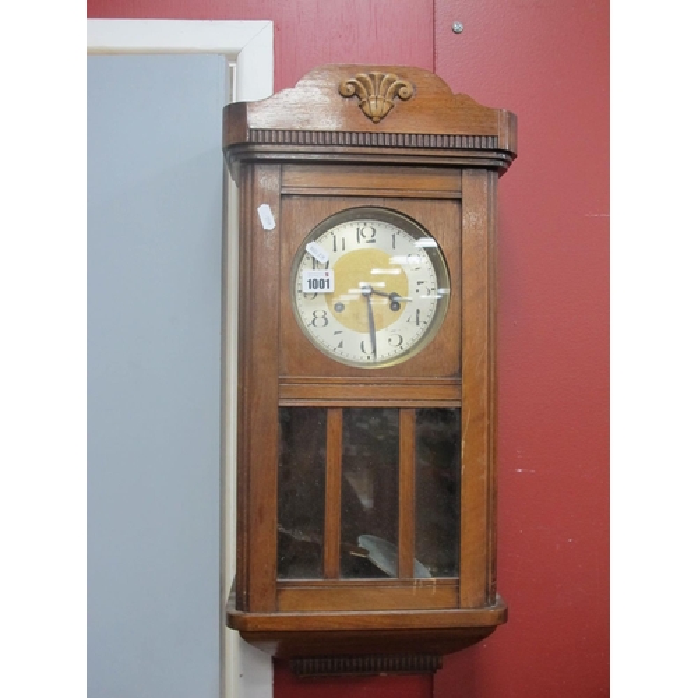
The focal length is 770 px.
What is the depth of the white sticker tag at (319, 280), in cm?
101.7
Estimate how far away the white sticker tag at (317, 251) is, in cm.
101.5
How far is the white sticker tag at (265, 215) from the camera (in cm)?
99.9
